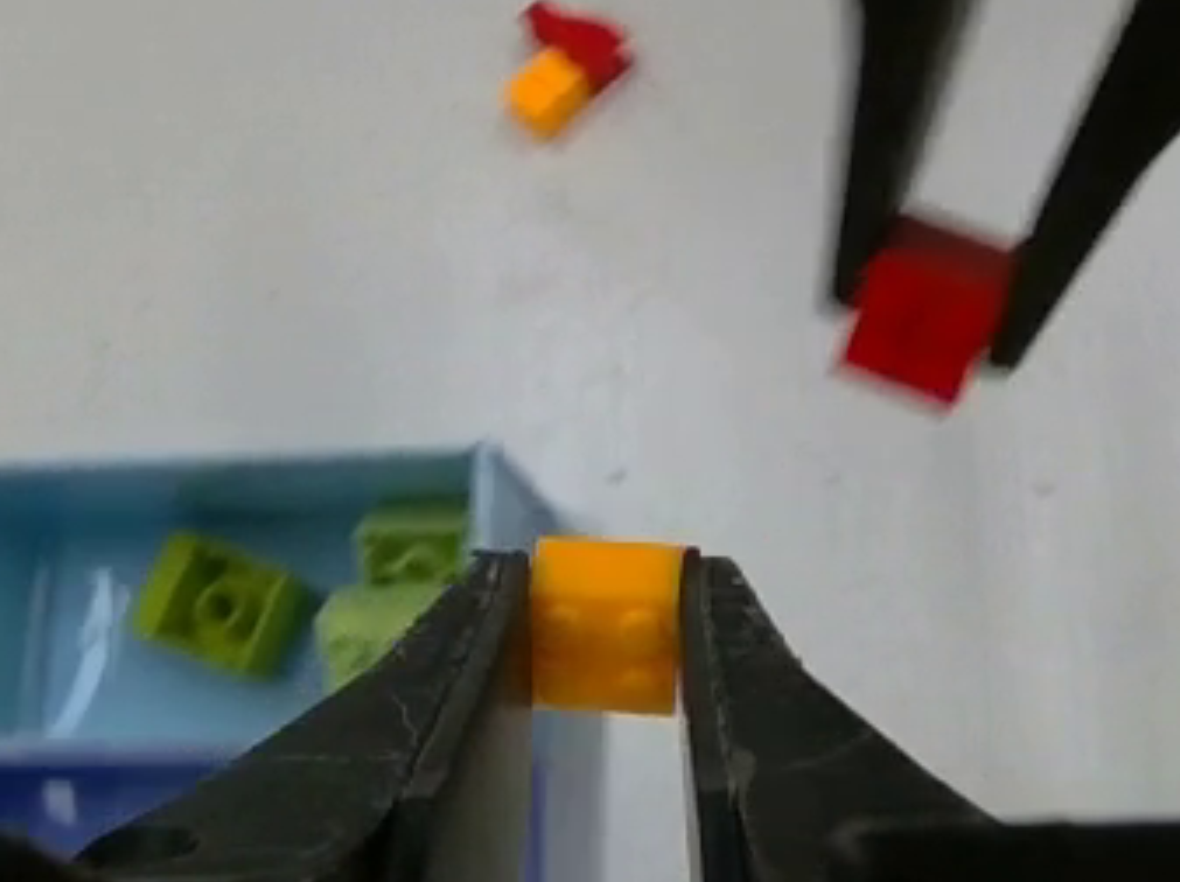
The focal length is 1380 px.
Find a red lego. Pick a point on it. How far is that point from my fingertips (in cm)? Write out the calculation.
Where the fingertips would meet: pixel (600, 585), depth ~ 14.9 cm
Red lego: pixel (929, 309), depth ~ 16.4 cm
Forward = object depth - fingertip depth = 16.4 - 14.9 = 1.5 cm
Right of the fingertips ~ 3.9 cm
Down from the fingertips ~ -3.1 cm
Distance = sqrt(forward**2 + right**2 + down**2) = sqrt(1.5**2 + 3.9**2 + (-3.1)**2) = 5.2 cm
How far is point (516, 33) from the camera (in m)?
0.454
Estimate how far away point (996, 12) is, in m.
0.432
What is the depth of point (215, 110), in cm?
46.3
